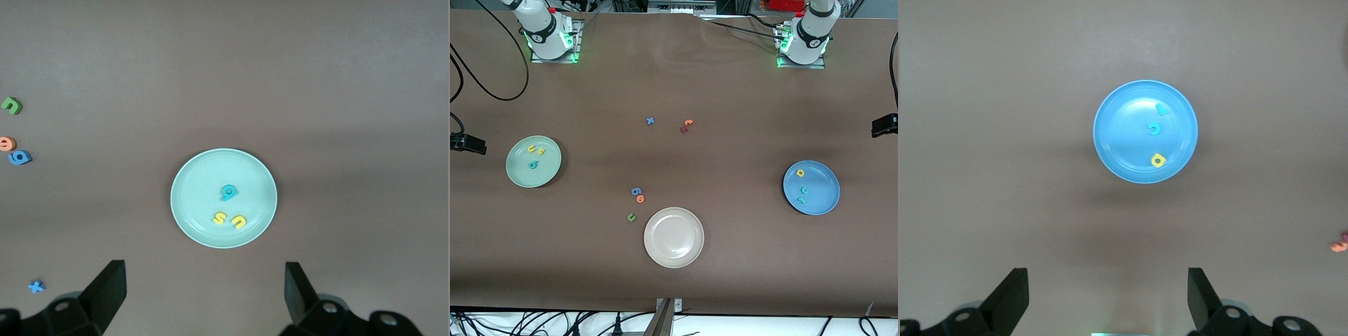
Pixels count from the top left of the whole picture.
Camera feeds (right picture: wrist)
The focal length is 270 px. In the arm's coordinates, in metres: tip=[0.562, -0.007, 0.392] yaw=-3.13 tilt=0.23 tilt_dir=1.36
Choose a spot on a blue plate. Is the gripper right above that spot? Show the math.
Blue plate: at (1124, 144)
Spot straight below the gripper: (1130, 141)
Gap right in the image ≈ -0.013 m
Gap up in the image ≈ -0.005 m
Image right, in the arm's axes = (cos(yaw), sin(yaw)) = (cos(-3.13), sin(-3.13)) = (-1.000, -0.012)
Image up, in the arm's axes = (-sin(yaw), cos(yaw)) = (0.012, -1.000)
Move = gap right * image right + gap up * image up = -0.013 * (-1.000, -0.012) + (-0.005) * (0.012, -1.000) = (0.013, 0.005) m
New position = tip + move = (0.562, -0.007) + (0.013, 0.005) = (0.575, -0.002) m
Distance to move = sqrt(0.013^2 + 0.005^2) = 0.014 m
Lined up (within 0.02 m)? 0.014 < 0.02, so yes
